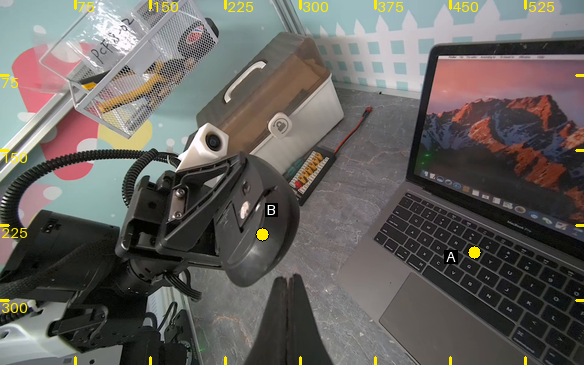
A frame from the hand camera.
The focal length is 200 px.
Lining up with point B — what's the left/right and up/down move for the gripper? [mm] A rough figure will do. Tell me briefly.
13 mm left and 18 mm up to line up with point B.
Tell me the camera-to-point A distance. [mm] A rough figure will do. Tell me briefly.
I'd estimate 284 mm.
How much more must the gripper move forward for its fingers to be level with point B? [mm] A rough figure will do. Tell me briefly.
Still 17 mm.
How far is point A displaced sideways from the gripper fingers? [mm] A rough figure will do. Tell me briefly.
Around 259 mm right.
